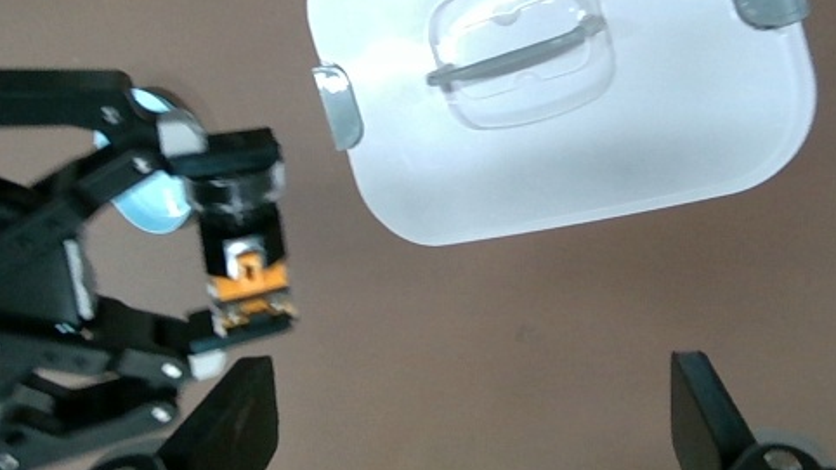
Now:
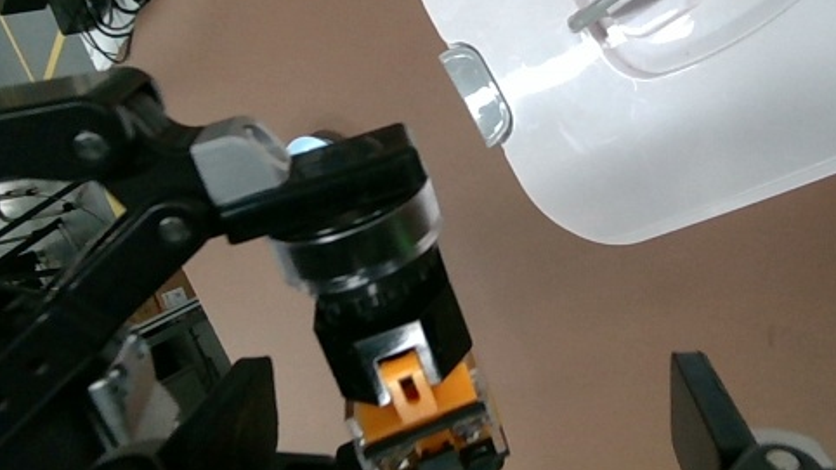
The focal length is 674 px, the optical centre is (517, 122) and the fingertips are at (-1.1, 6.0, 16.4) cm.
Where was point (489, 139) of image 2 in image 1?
[340, 144]
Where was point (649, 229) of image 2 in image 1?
[450, 237]
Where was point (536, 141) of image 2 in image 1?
[378, 154]
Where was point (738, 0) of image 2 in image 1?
[546, 93]
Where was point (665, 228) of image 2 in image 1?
[461, 238]
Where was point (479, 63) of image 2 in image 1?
[346, 85]
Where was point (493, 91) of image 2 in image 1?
[352, 109]
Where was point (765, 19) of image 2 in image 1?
[562, 110]
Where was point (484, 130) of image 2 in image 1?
[337, 137]
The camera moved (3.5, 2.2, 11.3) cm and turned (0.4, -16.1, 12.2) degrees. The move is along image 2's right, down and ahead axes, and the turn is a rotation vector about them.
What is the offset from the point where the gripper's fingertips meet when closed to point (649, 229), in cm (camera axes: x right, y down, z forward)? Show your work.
In image 1: (450, 237)
Lens distortion: small
With the camera's turn undone = (450, 237) rotated by (-0.4, 16.1, -12.2) degrees = (667, 235)
Disparity in x = 667 - 649 = 18 px
Pixels from centre = 667 - 517 = 150 px
Depth = (focal length * move right - pixels from centre * move ahead) / disparity = (674 * 3.5 - 150 * 11.3) / 18 = (2359 - 1695) / 18 = 664 / 18 = 36.9 cm
Right of the camera = (x - centre x) * depth / focal length = (649 - 517) * 36.9 / 674 = 7.2 cm
Down from the camera = (y - centre y) * depth / focal length = (229 - 122) * 36.9 / 674 = 5.9 cm
From the fingertips = (right, down, depth) - fingertips = (7.2, 5.9, 36.9) - (-1.1, 6.0, 16.4) = (8.3, -0.1, 20.5) cm
If I closed now, would that point be between the fingertips? no
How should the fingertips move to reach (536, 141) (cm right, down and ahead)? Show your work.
In image 1: (378, 154)
Lens distortion: small
With the camera's turn undone = (378, 154) rotated by (-0.4, 16.1, -12.2) degrees = (578, 166)
Disparity in x = 578 - 536 = 42 px
Pixels from centre = 578 - 517 = 61 px
Depth = (focal length * move right - pixels from centre * move ahead) / disparity = (674 * 3.5 - 61 * 11.3) / 42 = (2359 - 689.3) / 42 = 1669.7 / 42 = 39.8 cm
Right of the camera = (x - centre x) * depth / focal length = (536 - 517) * 39.8 / 674 = 1.1 cm
Down from the camera = (y - centre y) * depth / focal length = (141 - 122) * 39.8 / 674 = 1.1 cm
From the fingertips = (right, down, depth) - fingertips = (1.1, 1.1, 39.8) - (-1.1, 6.0, 16.4) = (2.2, -4.9, 23.4) cm
If I closed now, would that point be between the fingertips? no
